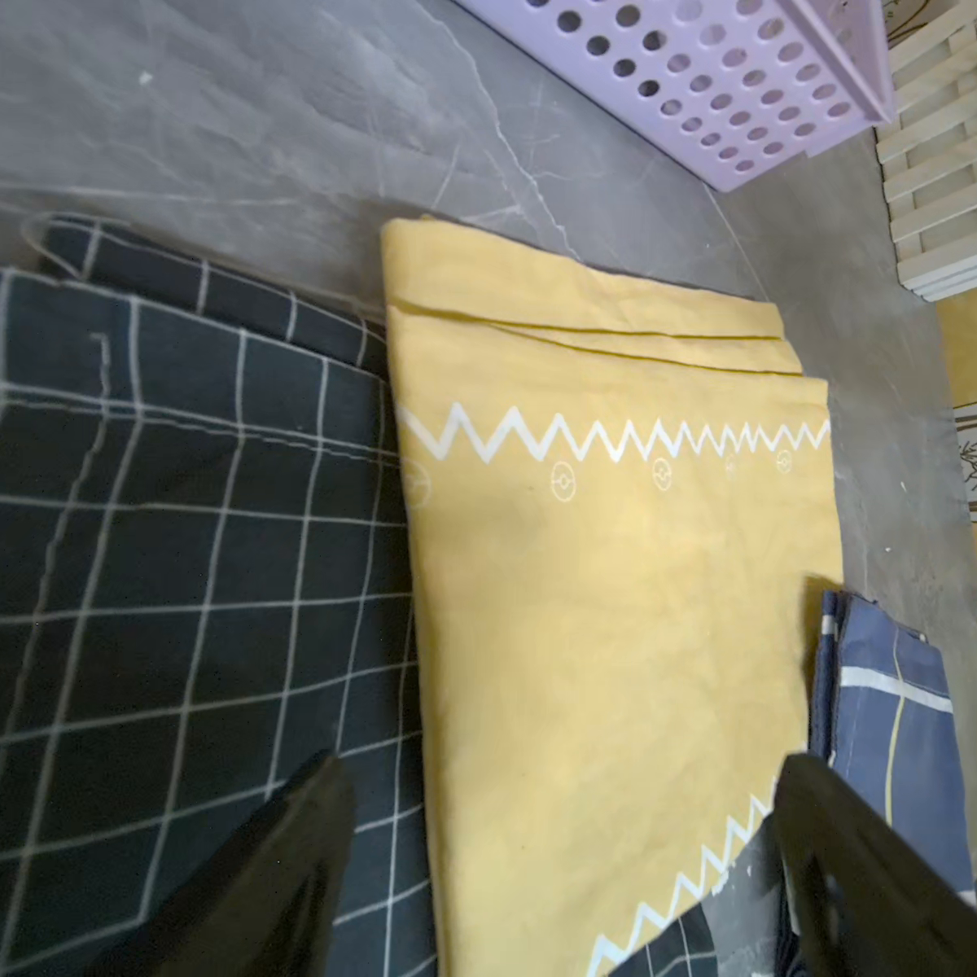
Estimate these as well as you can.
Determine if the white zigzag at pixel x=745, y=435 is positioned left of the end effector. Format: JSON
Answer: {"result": false}
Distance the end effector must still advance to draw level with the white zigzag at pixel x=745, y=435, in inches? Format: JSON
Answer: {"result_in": 6.3}
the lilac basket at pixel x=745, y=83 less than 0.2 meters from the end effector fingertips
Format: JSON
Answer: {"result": false}
